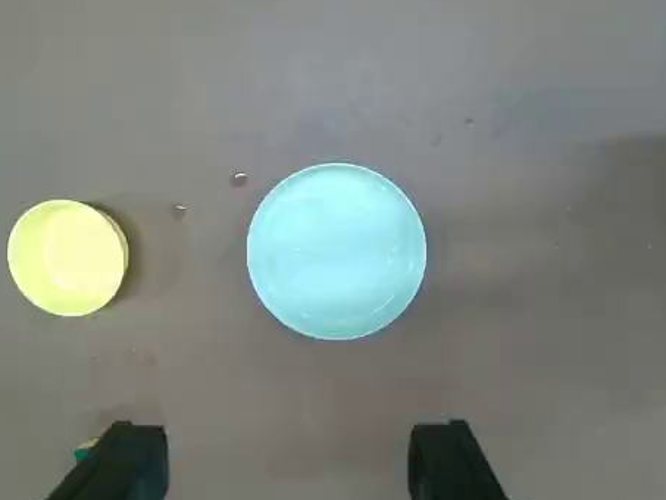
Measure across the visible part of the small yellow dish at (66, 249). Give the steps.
Physical size ~ 11.8 cm
Edge pixels: (67, 200), (67, 315)
Size in the image = 315 - 200 = 115 px
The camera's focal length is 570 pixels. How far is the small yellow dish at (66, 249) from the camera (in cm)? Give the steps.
Depth = focal length * physical size / size in the image = 570 * 11.8 / 115 = 58.5 cm
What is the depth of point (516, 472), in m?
0.640
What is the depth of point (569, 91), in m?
0.564
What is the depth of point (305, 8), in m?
0.558
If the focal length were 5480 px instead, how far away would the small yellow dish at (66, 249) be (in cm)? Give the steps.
Depth = focal length * physical size / size in the image = 5480 * 11.8 / 115 = 562.3 cm
